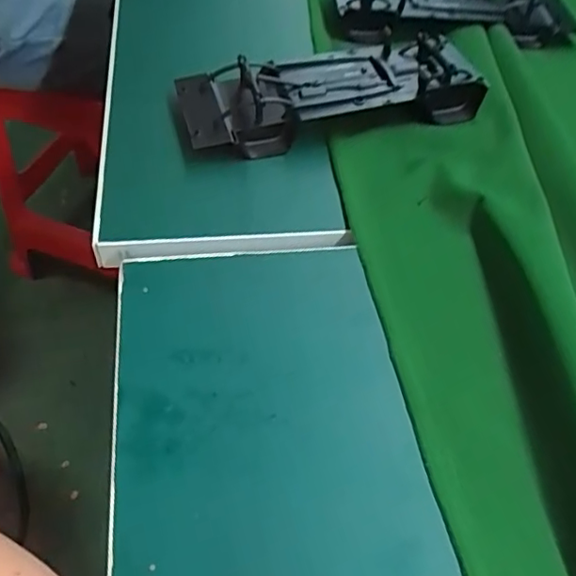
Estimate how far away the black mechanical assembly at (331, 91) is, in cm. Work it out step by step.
Opposite edges: (183, 118), (475, 69)
Real span ≈ 19.1 cm
Apparent span = √((475 − 183)² + (118 − 69)²) = 296 px
Focal length ≈ 580 px
Depth = focal length × real span ÷ apparent span = 580 × 19.1 ÷ 296 = 37.4 cm
